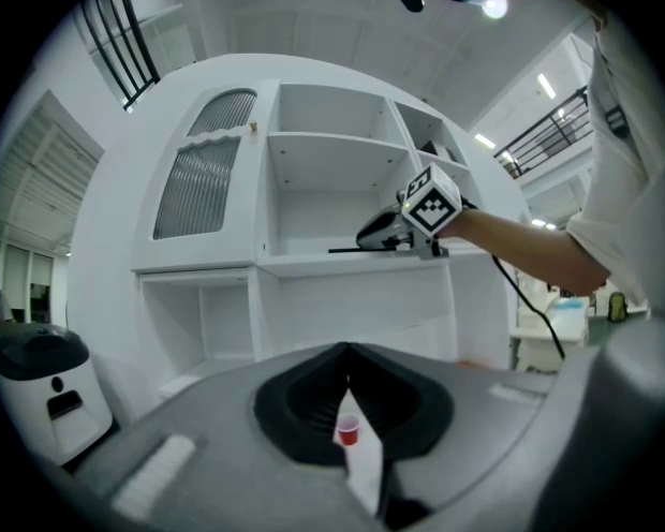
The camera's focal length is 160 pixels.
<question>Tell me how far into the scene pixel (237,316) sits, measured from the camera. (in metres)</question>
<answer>0.450 m.</answer>
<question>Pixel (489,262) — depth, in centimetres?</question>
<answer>44.5 cm.</answer>
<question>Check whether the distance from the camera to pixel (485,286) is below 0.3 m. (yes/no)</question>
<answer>No.</answer>
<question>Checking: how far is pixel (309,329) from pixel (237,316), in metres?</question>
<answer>0.227 m.</answer>
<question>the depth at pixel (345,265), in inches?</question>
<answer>14.1 in.</answer>
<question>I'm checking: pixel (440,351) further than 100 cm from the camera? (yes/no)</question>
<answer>No.</answer>
